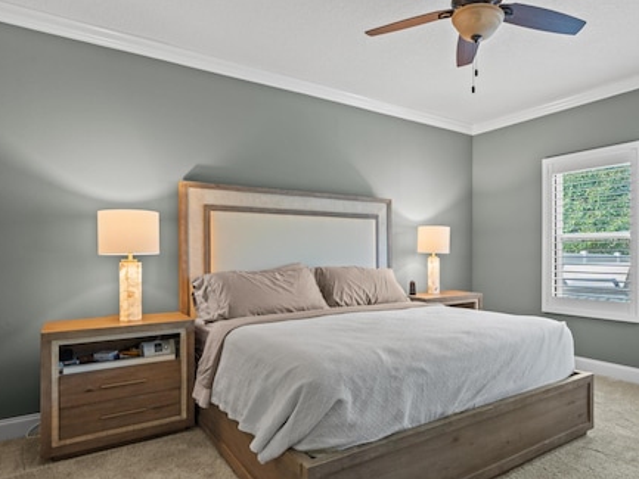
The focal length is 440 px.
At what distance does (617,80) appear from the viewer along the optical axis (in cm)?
374

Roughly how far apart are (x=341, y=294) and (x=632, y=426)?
7.48 feet

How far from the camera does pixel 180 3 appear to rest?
299 centimetres

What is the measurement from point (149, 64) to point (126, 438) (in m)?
2.63

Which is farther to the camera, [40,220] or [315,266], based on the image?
[315,266]

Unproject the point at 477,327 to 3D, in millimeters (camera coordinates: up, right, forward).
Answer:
(-511, 914, 2427)

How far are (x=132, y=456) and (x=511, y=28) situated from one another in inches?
143

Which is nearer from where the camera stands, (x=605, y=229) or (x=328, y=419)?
(x=328, y=419)

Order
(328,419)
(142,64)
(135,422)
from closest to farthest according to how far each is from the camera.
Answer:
(328,419)
(135,422)
(142,64)

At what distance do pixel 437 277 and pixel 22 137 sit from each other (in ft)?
11.8

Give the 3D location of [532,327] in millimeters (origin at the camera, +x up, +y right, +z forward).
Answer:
(-524, 1261, 2451)

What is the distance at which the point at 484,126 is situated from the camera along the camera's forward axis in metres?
5.17

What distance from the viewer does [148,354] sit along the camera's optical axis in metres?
2.91

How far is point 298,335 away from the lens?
2.37 meters

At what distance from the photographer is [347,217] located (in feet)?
14.1

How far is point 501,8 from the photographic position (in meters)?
2.17

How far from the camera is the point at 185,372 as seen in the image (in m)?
2.97

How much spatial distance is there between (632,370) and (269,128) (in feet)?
12.8

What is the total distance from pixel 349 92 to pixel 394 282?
189 cm

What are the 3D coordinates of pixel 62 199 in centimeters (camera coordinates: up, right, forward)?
(26, -170, 327)

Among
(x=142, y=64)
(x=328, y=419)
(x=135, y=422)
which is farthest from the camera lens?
(x=142, y=64)

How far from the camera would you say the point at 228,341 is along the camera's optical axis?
2.59 metres

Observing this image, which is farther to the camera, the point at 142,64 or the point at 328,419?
the point at 142,64
